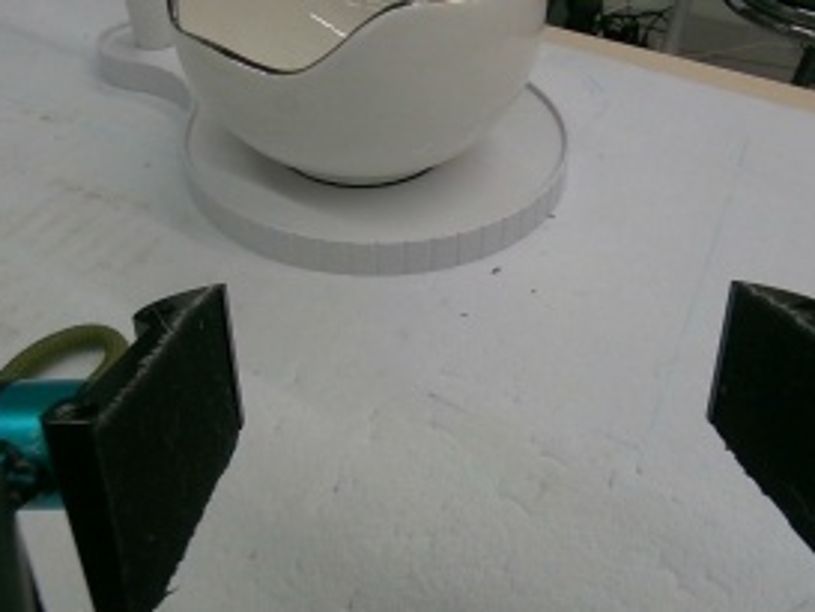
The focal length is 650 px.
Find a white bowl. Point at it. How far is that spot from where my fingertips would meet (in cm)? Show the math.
Where the fingertips would meet: pixel (474, 395), depth ~ 11.2 cm
White bowl: pixel (359, 88), depth ~ 19.5 cm
Forward = object depth - fingertip depth = 19.5 - 11.2 = 8.3 cm
Right of the fingertips ~ -2.8 cm
Down from the fingertips ~ -8.8 cm
Straight-line distance = sqrt(forward**2 + right**2 + down**2) = sqrt(8.3**2 + (-2.8)**2 + (-8.8)**2) = 12.4 cm
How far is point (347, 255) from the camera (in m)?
0.236
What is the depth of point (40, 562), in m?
0.163
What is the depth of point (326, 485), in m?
0.181
